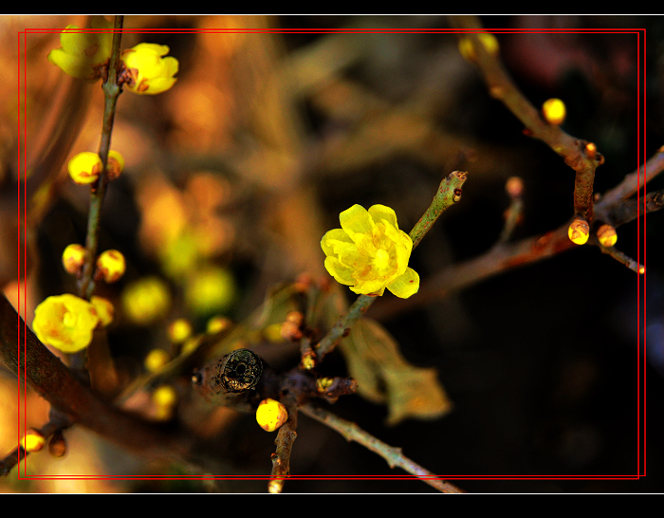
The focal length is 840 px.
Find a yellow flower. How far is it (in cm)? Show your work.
Pixel: (370, 252)
Edges: (339, 219), (412, 294)
Size in pixels = sqrt((412 - 339)**2 + (294 - 219)**2) = 105 px
Actual size ~ 2.1 cm
Depth = focal length * actual size / size in pixels = 840 * 2.1 / 105 = 16.8 cm
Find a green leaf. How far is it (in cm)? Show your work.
Pixel: (392, 375)
Edges: (349, 335), (437, 417)
Size in pixels = sqrt((437 - 349)**2 + (417 - 335)**2) = 120 px
Actual size ~ 3.3 cm
Depth = focal length * actual size / size in pixels = 840 * 3.3 / 120 = 23.1 cm
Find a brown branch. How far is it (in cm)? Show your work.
Pixel: (535, 122)
Edges: (451, 16), (592, 219)
Size in pixels = sqrt((592 - 451)**2 + (219 - 16)**2) = 247 px
Actual size ~ 5.7 cm
Depth = focal length * actual size / size in pixels = 840 * 5.7 / 247 = 19.4 cm
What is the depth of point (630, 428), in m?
0.296
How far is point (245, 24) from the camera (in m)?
0.337
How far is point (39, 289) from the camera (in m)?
0.300
